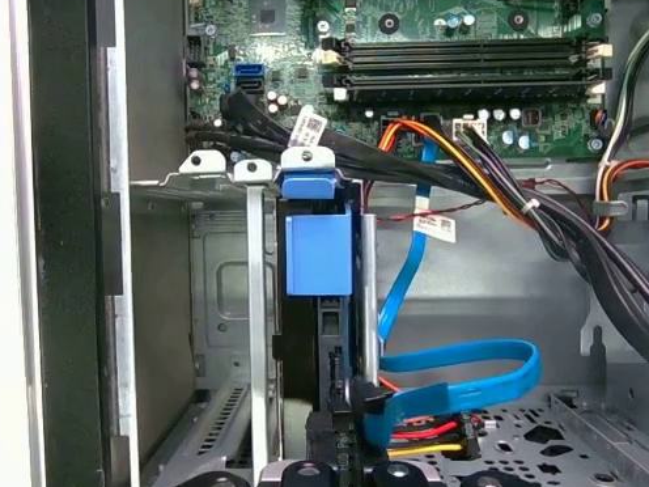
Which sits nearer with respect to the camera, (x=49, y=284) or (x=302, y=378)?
(x=49, y=284)

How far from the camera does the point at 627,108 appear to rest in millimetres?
301

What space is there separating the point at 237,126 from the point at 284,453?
16.6 cm

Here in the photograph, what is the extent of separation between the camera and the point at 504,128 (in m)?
0.303

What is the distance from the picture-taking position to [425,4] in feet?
0.994

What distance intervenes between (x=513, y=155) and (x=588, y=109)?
0.165 ft

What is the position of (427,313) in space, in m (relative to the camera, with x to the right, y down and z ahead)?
(0.064, 0.044, 0.330)

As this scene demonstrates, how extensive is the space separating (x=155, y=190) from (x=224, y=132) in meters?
0.100

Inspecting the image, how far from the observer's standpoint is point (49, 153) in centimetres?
15.2

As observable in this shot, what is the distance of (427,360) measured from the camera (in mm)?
210

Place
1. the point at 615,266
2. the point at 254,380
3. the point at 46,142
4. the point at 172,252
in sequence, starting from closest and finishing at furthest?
the point at 46,142 → the point at 254,380 → the point at 615,266 → the point at 172,252

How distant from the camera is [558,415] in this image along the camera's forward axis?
1.003ft

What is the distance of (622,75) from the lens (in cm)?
31.0

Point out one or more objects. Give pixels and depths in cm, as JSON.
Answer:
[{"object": "disk", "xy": [321, 310], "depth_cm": 17.4}]

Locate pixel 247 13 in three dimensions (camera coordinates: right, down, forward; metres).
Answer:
(-0.045, -0.136, 0.304)

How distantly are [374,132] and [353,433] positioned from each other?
198 millimetres

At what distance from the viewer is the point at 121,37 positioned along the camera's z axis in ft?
0.516

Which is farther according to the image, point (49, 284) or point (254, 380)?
point (254, 380)
